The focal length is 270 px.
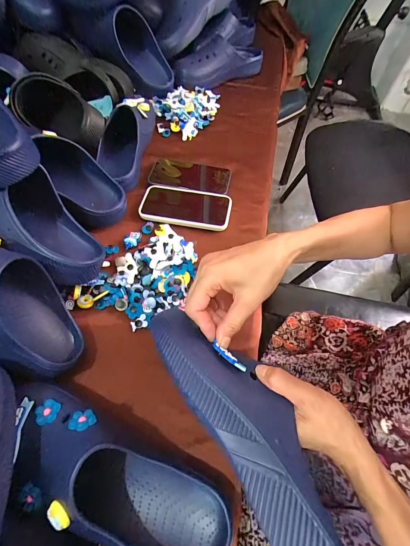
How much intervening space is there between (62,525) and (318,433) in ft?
0.77

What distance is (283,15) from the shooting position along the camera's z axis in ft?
3.82

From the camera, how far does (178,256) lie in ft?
1.52

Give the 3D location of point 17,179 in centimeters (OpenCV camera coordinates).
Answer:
(-24.7, -12.3, 35.9)

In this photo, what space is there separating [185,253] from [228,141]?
0.37 metres

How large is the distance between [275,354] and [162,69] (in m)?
0.74

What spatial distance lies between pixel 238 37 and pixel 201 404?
1.01 meters

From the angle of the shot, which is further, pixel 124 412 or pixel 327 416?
pixel 124 412

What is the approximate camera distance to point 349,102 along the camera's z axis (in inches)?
71.39

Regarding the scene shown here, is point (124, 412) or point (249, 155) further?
point (249, 155)

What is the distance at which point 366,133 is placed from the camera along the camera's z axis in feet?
3.35

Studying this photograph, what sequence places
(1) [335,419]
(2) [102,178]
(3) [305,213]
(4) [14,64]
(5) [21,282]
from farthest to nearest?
(3) [305,213] → (4) [14,64] → (2) [102,178] → (5) [21,282] → (1) [335,419]

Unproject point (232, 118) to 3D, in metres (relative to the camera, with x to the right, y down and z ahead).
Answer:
(0.068, -0.393, 0.695)

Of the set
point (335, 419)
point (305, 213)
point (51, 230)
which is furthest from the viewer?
point (305, 213)

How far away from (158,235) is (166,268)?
81 mm

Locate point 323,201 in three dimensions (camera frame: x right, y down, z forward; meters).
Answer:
(0.489, -0.297, 1.135)

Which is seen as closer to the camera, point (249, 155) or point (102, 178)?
point (102, 178)

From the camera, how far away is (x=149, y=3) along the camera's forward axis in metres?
0.79

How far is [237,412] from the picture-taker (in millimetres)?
230

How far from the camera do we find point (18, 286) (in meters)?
0.36

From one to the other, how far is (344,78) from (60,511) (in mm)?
2189

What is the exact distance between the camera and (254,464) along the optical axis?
8.28 inches

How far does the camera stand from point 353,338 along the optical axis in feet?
1.46
